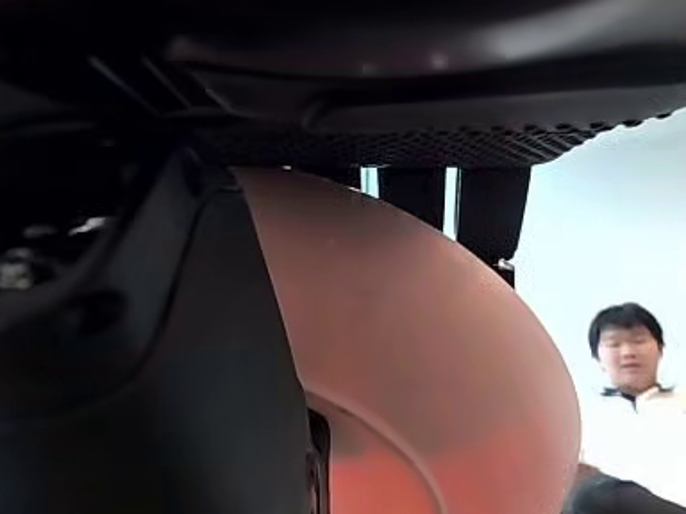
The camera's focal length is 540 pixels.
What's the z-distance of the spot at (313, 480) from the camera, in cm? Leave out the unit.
9.1

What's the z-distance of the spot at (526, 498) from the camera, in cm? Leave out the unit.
11.1

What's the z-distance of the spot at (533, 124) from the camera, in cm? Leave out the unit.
6.3

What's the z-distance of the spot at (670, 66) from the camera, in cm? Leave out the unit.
5.4

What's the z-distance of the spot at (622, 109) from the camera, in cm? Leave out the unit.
5.9

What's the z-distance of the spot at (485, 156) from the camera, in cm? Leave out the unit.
8.8

